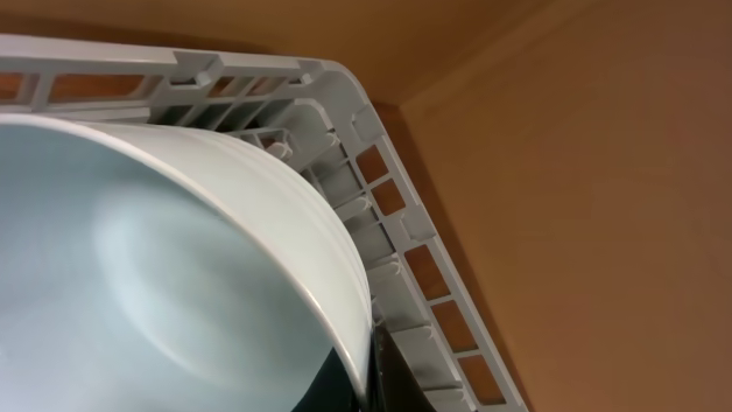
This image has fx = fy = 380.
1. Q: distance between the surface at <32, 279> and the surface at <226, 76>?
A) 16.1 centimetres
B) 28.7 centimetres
A
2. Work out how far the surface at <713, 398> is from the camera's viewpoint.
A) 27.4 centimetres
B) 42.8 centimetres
B
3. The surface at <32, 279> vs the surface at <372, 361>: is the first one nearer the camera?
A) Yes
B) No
B
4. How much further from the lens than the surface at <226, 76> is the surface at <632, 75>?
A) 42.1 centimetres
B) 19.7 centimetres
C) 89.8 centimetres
B
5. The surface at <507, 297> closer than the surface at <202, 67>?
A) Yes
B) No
B
